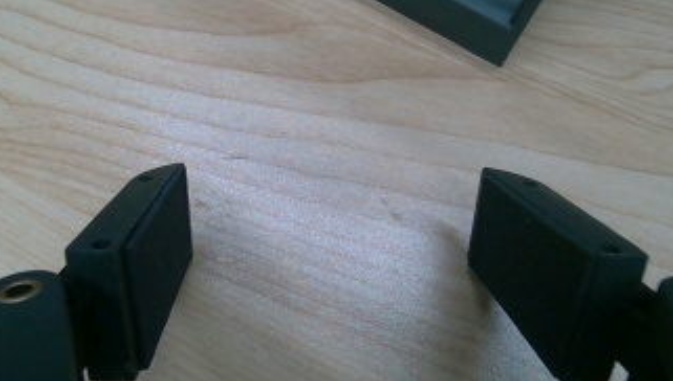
1. Which of the spot at (99, 24) and the spot at (185, 302) is at the greater distance from the camera?
the spot at (99, 24)
2. Camera-to-spot at (344, 277) range?
0.104 m
3. Which of the spot at (667, 13) and the spot at (321, 130) is at the front, depth-wise?
the spot at (321, 130)
4. Under 0.064 m from the camera, the spot at (474, 32)? True or false?
false
5. i need the depth for the spot at (263, 61)
0.132 m
